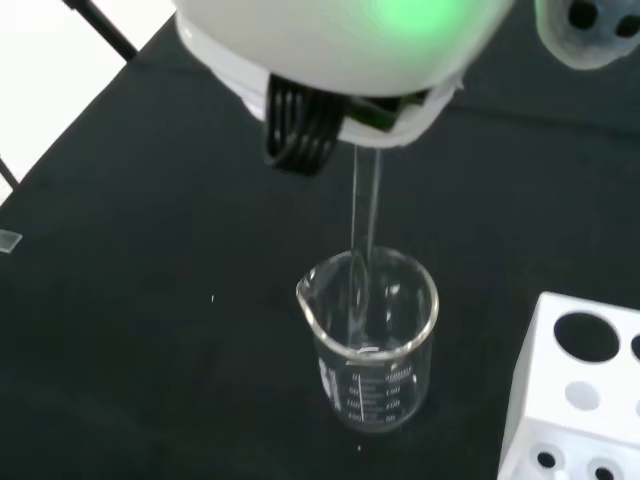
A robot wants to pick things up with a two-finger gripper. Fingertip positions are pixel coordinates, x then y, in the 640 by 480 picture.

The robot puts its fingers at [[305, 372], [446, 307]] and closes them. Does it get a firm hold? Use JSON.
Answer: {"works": true}

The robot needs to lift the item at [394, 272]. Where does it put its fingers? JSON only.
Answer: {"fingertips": [[286, 333], [452, 325]]}

